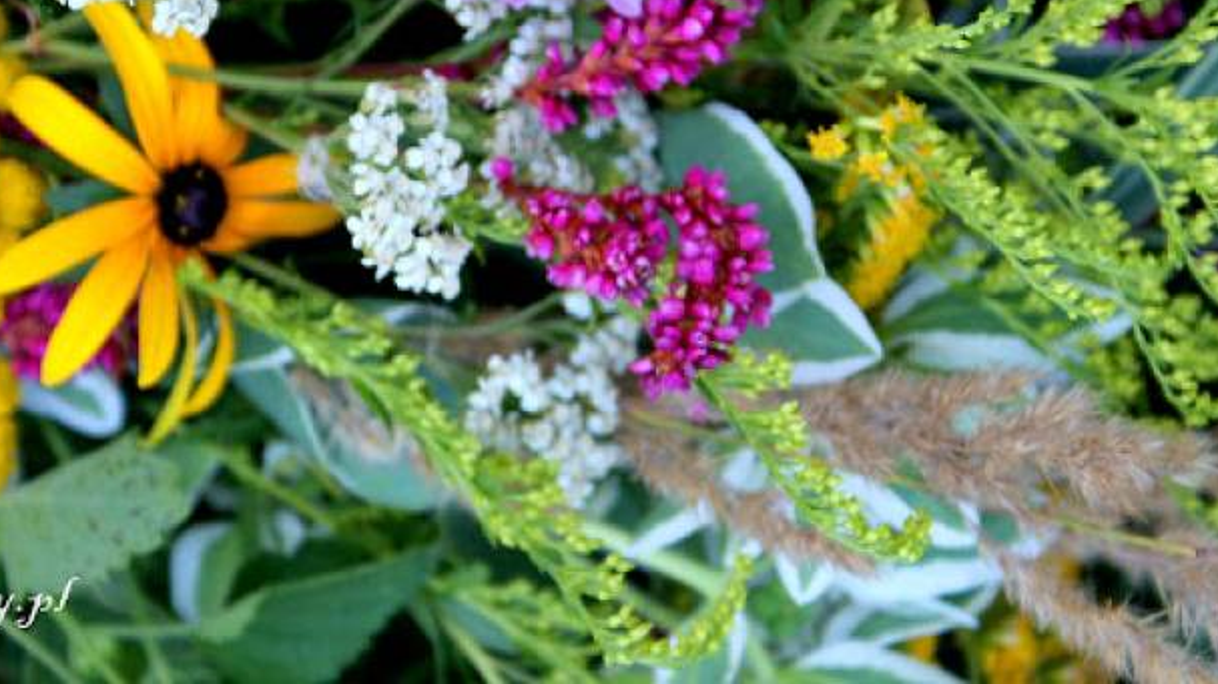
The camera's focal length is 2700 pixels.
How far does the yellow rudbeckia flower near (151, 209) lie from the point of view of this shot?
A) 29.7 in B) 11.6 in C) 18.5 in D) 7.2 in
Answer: C
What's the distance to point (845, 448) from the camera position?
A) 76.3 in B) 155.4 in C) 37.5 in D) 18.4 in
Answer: D
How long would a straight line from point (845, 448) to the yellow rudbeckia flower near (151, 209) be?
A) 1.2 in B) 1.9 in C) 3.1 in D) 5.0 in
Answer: D
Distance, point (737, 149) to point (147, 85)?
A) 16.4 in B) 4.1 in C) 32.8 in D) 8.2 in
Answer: B
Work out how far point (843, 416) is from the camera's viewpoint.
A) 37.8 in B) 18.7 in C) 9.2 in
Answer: B
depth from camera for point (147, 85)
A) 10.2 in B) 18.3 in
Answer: B
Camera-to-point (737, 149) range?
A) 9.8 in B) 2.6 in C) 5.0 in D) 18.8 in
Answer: D
